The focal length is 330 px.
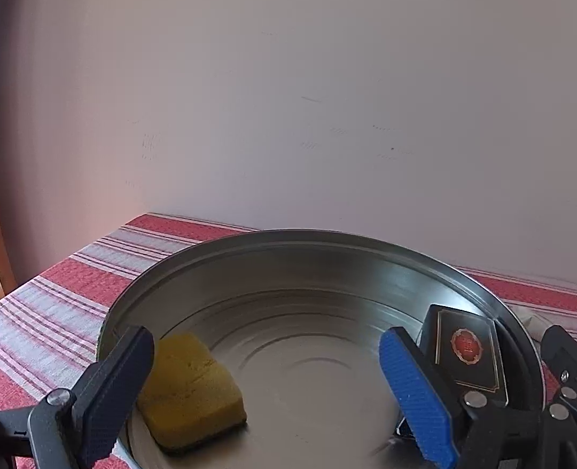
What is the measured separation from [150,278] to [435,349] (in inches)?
7.49

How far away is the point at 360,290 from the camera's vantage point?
28.6cm

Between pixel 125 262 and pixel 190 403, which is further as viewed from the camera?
pixel 125 262

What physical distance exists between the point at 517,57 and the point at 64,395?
1.596 feet

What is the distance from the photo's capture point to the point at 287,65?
36.4 centimetres

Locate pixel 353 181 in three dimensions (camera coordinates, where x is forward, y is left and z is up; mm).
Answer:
(403, -82, 66)

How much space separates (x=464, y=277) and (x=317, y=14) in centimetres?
32.9

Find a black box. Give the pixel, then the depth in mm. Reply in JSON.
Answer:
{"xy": [470, 348], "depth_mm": 168}

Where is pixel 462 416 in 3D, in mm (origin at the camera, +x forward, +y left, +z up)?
(65, -45, -46)

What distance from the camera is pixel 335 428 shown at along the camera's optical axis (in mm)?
174

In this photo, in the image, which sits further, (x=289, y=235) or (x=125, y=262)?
(x=125, y=262)

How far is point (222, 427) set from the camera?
0.503 feet

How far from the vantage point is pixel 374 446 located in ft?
0.527

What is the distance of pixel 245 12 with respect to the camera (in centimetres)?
34.5

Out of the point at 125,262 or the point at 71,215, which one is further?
the point at 71,215

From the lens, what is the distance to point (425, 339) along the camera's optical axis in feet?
0.604

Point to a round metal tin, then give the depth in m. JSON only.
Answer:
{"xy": [369, 247], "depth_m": 0.292}

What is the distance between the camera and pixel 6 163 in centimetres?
53.6

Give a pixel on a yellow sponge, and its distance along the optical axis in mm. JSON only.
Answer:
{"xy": [190, 391], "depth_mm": 156}

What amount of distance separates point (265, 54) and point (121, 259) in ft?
0.995
